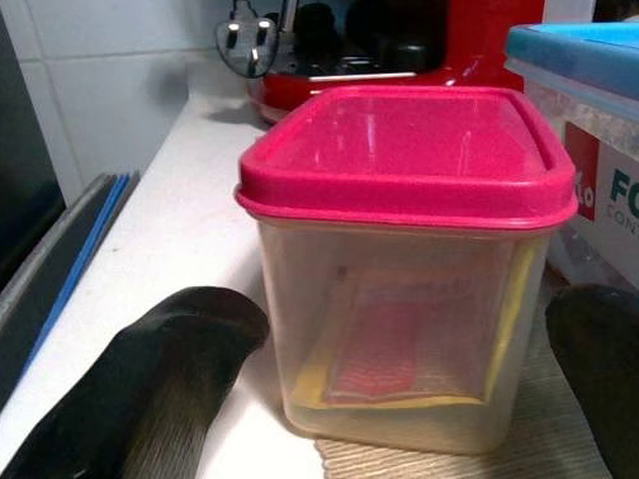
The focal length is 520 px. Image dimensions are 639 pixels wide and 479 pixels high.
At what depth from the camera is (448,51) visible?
355mm

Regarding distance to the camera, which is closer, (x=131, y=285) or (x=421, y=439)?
(x=421, y=439)

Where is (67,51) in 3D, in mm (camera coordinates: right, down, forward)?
(-240, -179, 520)

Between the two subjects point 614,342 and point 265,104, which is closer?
point 614,342

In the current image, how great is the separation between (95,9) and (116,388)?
0.533 m

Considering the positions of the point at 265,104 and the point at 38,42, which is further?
the point at 38,42

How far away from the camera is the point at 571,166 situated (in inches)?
3.66

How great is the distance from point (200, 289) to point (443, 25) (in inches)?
12.29

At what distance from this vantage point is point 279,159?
0.353ft

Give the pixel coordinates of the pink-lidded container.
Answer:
(405,270)

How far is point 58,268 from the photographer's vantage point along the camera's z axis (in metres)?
0.393

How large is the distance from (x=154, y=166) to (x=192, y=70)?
23.4 centimetres

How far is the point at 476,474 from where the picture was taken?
0.365ft

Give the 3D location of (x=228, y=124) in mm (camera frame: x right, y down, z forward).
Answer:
(-72, -91, 423)

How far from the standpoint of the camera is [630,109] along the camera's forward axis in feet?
0.364

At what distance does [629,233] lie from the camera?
121mm

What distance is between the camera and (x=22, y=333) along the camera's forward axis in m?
0.321

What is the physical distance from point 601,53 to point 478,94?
0.050 meters
